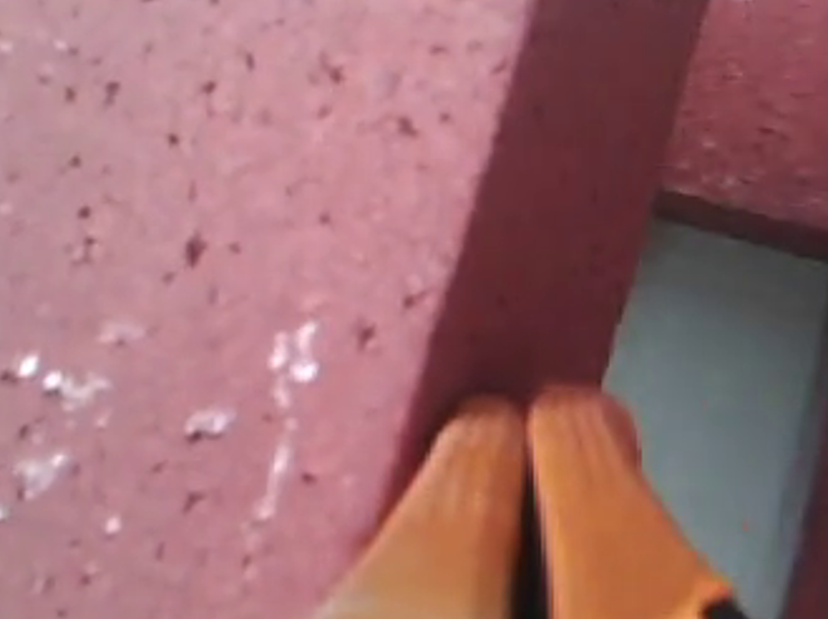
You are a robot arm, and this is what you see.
[request] Tell me the gap between the fingertips and the brick at (215, 76).
[reply] Approximately 5.1 cm.
